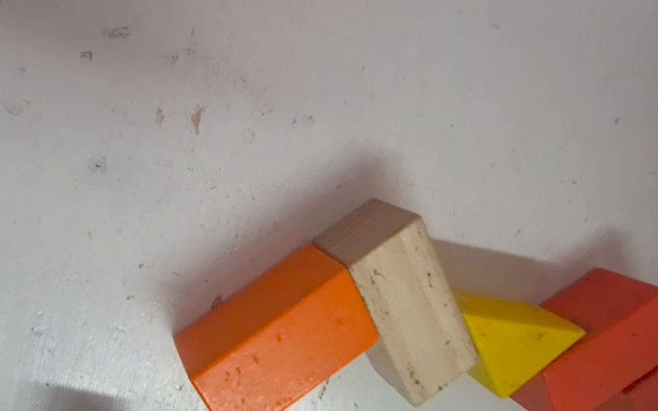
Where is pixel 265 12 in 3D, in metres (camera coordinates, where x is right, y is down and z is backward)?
(-0.022, -0.058, -0.182)

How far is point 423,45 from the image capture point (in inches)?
8.25

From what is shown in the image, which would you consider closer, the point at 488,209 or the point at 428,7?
the point at 428,7

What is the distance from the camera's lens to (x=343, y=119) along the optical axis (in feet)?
0.66

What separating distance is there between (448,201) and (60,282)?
0.15 m

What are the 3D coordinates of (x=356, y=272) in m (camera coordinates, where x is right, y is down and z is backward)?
(0.007, 0.020, -0.181)

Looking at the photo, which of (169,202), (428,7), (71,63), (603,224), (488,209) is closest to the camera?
(71,63)

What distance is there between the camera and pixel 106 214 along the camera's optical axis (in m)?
0.17

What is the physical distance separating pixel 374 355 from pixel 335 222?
49mm

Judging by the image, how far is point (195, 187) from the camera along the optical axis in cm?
18.1

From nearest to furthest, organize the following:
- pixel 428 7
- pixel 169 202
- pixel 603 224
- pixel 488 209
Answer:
pixel 169 202
pixel 428 7
pixel 488 209
pixel 603 224

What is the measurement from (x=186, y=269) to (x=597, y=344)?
15.6 centimetres

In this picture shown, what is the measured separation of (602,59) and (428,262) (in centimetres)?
11.5

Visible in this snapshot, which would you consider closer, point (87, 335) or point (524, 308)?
point (87, 335)

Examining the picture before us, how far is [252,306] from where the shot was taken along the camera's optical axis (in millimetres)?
183

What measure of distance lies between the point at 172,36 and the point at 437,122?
0.10m

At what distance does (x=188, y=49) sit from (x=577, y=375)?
18.1 centimetres

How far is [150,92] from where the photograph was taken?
0.17 meters

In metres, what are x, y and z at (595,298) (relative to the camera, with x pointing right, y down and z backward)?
(0.103, 0.036, -0.250)

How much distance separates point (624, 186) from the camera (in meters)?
0.26

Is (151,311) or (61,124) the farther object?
(151,311)

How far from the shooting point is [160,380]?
188 mm

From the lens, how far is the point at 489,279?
24.3cm
